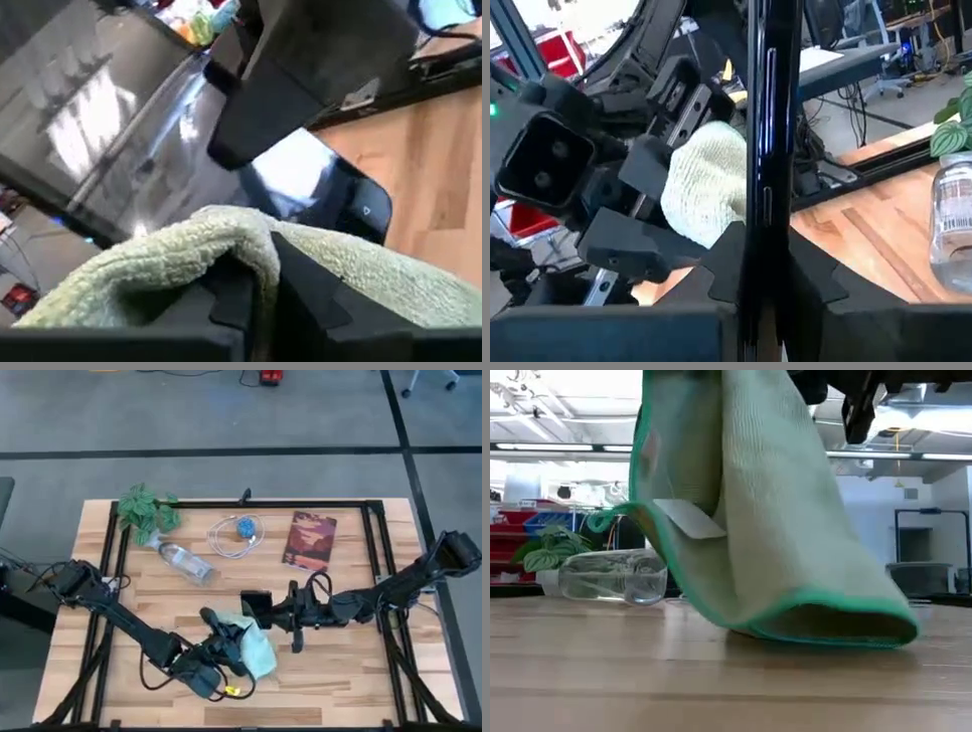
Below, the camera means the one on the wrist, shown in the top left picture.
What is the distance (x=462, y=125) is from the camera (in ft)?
1.369

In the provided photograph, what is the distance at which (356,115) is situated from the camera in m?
0.559

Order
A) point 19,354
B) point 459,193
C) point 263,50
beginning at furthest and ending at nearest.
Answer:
point 459,193 > point 263,50 > point 19,354

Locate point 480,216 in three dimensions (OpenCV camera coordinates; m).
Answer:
(0.198, 0.029, 0.325)

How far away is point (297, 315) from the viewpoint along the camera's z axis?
0.069 metres

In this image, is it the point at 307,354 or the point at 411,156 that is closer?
the point at 307,354

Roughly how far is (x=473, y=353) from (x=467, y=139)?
42.2 centimetres

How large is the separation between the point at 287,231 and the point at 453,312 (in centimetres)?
4.5

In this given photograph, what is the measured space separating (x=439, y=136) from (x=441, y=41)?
0.168 m

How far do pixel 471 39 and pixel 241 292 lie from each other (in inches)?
21.01

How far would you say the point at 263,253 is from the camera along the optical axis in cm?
7.8

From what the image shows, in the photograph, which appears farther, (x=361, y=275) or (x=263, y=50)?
(x=263, y=50)

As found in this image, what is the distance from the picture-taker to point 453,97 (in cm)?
46.0

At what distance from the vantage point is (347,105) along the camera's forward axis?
567 millimetres

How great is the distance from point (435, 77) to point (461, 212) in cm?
21.3

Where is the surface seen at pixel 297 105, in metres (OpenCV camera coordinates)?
(0.020, -0.027, 0.138)

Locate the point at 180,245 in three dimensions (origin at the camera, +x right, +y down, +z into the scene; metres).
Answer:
(-0.012, 0.012, 0.072)

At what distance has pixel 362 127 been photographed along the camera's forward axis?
530 mm

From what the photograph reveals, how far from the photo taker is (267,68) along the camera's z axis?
0.423 feet

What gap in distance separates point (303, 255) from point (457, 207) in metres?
0.311

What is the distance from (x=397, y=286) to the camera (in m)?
0.097

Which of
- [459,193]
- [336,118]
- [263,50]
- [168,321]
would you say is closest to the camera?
[168,321]
